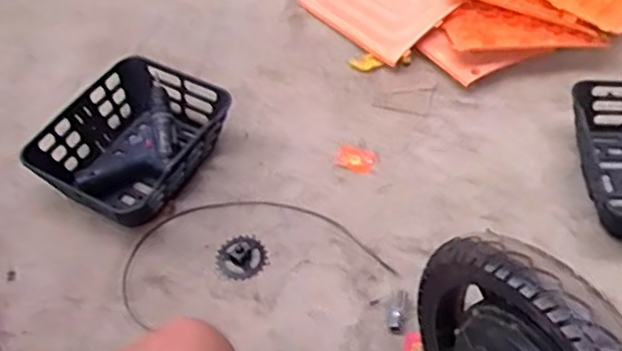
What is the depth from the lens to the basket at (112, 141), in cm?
120.9
